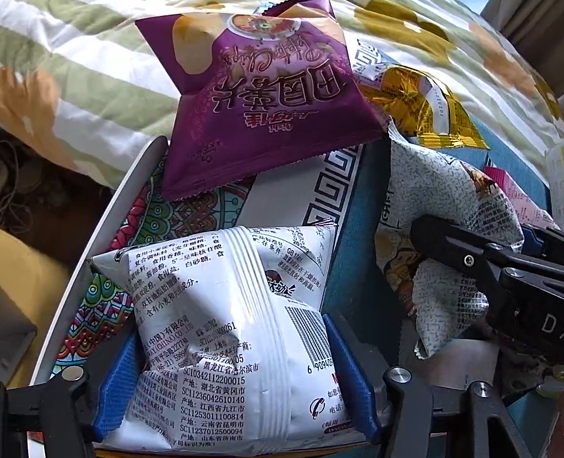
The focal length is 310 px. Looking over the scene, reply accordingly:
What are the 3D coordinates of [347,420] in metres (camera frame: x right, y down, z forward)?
(0.021, 0.056, 0.076)

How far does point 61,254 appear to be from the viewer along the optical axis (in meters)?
0.761

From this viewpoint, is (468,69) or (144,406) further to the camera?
(468,69)

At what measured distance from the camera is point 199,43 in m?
0.124

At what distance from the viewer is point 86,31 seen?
399 mm

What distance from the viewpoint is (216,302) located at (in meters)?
0.082

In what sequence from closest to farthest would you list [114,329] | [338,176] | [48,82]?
[114,329]
[338,176]
[48,82]

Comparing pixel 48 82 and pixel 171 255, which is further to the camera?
pixel 48 82

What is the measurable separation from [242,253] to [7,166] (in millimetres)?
1037

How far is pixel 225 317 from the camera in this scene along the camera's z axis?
0.260 ft

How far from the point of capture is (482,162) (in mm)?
250

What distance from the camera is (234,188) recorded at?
7.19 inches

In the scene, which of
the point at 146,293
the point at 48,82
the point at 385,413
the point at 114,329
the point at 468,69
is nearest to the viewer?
the point at 385,413

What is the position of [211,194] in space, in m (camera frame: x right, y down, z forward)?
(-0.042, -0.021, 0.178)

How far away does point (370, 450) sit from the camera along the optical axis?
0.154 m

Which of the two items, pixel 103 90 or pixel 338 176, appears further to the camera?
pixel 103 90

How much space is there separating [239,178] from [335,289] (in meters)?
0.087

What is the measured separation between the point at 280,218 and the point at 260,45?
10.0 centimetres

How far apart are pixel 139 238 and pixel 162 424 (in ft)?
0.348

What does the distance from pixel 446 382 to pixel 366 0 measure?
2.576ft

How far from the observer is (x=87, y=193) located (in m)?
0.824

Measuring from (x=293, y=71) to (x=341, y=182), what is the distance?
0.292 ft

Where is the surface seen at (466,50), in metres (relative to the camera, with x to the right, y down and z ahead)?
(0.524, -0.481, 0.615)
